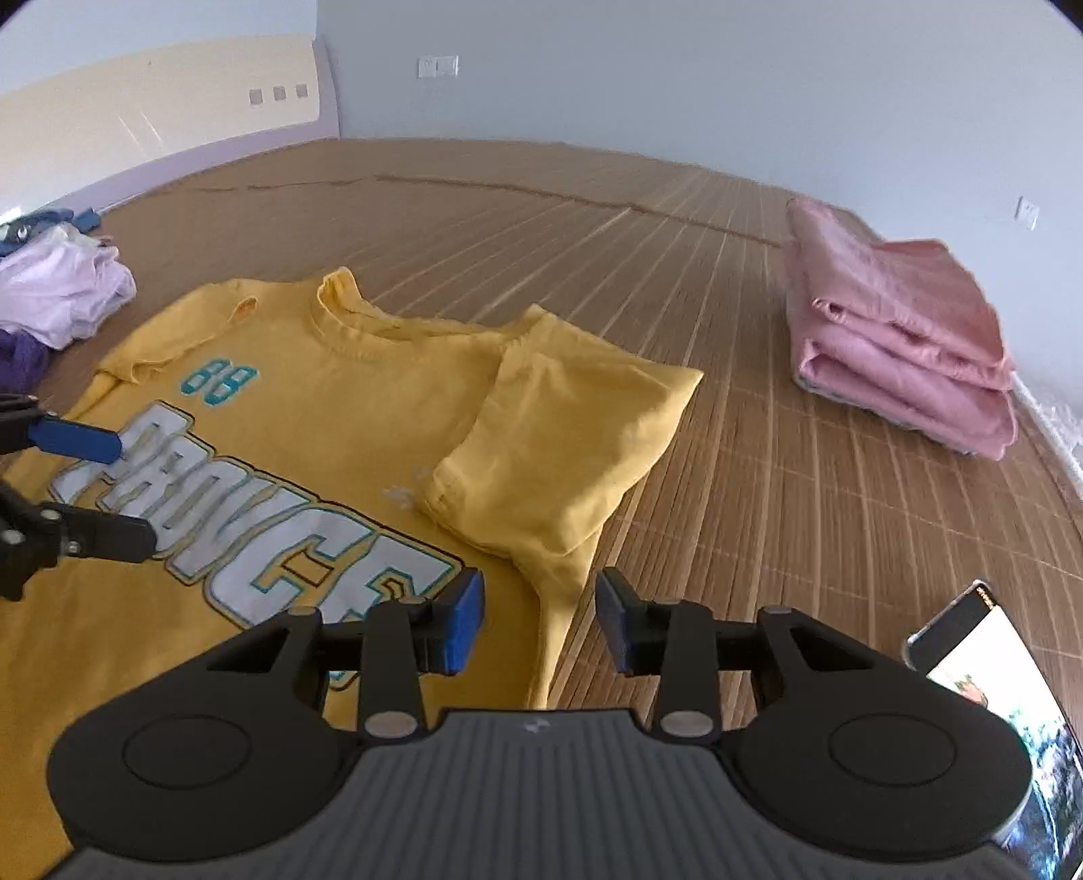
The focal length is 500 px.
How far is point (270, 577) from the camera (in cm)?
16.6
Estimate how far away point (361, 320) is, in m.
0.301
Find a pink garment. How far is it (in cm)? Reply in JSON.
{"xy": [908, 298], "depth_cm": 24.7}
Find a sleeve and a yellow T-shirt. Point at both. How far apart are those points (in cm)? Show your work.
Sleeve: at (577, 417), depth: about 23.2 cm
Yellow T-shirt: at (325, 450), depth: about 21.9 cm
Gap in the image plane: about 11.7 cm
Depth gap = 23.2 - 21.9 = 1.3 cm
Straight-line distance = sqrt(gap in the image plane^2 + depth gap^2) = sqrt(11.7^2 + 1.3^2) = 11.8 cm
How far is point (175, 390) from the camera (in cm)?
24.7
